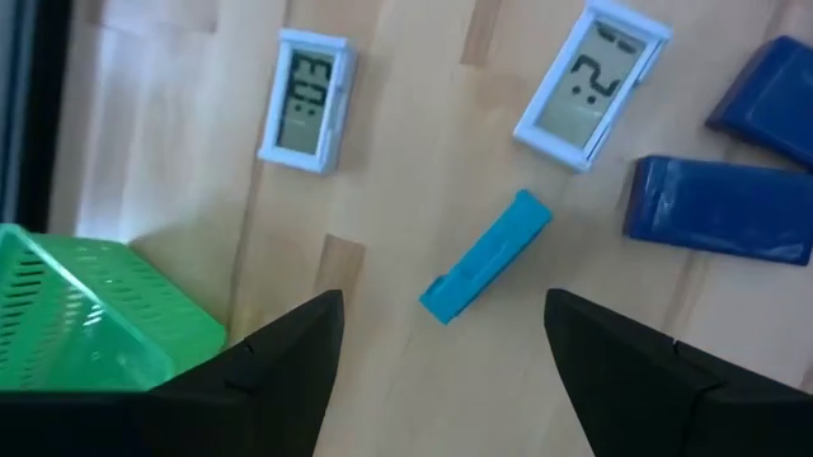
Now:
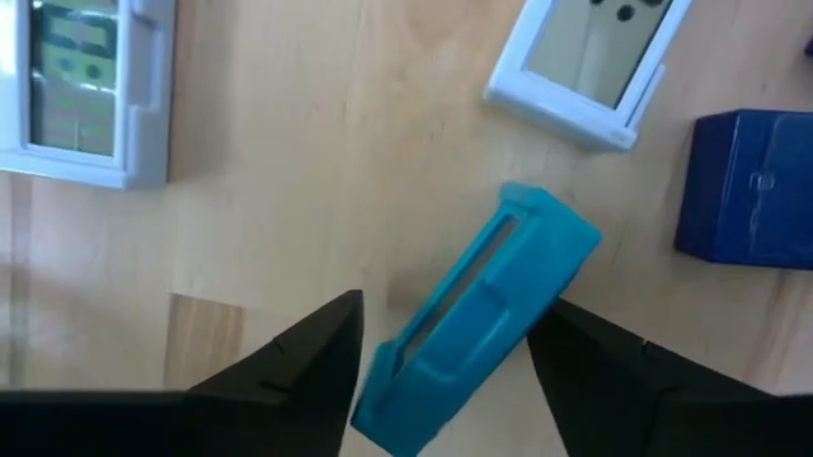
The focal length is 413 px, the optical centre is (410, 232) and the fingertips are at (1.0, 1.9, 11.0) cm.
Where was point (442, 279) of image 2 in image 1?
[479, 238]
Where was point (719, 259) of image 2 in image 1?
[634, 235]
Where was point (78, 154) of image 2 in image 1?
[298, 153]
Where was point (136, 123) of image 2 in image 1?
[329, 139]
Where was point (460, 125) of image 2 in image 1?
[499, 154]
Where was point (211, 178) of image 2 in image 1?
[359, 171]
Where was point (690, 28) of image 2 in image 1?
[636, 107]
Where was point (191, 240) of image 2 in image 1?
[342, 204]
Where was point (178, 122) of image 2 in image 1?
[345, 140]
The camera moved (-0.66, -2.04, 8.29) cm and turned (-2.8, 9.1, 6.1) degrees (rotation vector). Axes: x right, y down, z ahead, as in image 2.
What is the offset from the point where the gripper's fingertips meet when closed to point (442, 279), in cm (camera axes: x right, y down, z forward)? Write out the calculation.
Match in image 1: (479, 238)
Lens distortion: small
With the camera's turn undone = (479, 238) rotated by (2.8, -9.1, -6.1) degrees = (412, 214)
Disparity in y = 214 - 279 = -65 px
Pixels from centre = 214 - 232 = -18 px
Depth = (focal length · move down - pixels from centre · move ahead) / disparity = (413 · (-2.04) - (-18) · 8.29) / (-65) = (-842.52 - (-149.22)) / (-65) = -693.3 / (-65) = 10.7 cm
Right of the camera = (x - centre x) · depth / focal length = (442 - 410) · 10.7 / 413 = 0.8 cm
Down from the camera = (y - centre y) · depth / focal length = (279 - 232) · 10.7 / 413 = 1.2 cm
Offset = (right, down, depth) - fingertips = (0.8, 1.2, 10.7) - (1.0, 1.9, 11.0) = (-0.2, -0.7, -0.3) cm
Would closing now pinch that exact spot? yes
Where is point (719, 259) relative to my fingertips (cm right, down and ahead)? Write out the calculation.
Match in image 1: (634, 235)
Lens distortion: small
With the camera's turn undone = (634, 235) rotated by (2.8, -9.1, -6.1) degrees = (554, 196)
Disparity in x = 554 - 719 = -165 px
Pixels from centre = 554 - 410 = 144 px
Depth = (focal length · move right - pixels from centre · move ahead) / disparity = (413 · (-0.66) - 144 · 8.29) / (-165) = (-272.58 - 1193.76) / (-165) = -1466.34 / (-165) = 8.9 cm
Right of the camera = (x - centre x) · depth / focal length = (719 - 410) · 8.9 / 413 = 6.7 cm
Down from the camera = (y - centre y) · depth / focal length = (259 - 232) · 8.9 / 413 = 0.6 cm
Offset = (right, down, depth) - fingertips = (6.7, 0.6, 8.9) - (1.0, 1.9, 11.0) = (5.7, -1.3, -2.1) cm
Would closing now pinch that exact spot? no
